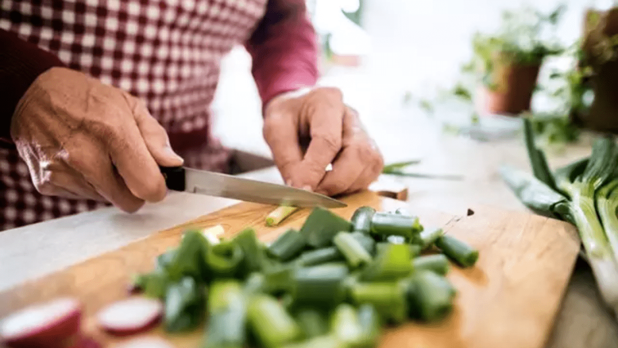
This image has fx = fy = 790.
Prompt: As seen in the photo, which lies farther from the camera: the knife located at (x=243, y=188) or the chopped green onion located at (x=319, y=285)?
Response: the knife

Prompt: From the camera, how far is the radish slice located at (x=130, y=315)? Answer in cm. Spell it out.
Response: forty-one centimetres

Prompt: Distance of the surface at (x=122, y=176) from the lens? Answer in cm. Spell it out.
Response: fifty-two centimetres

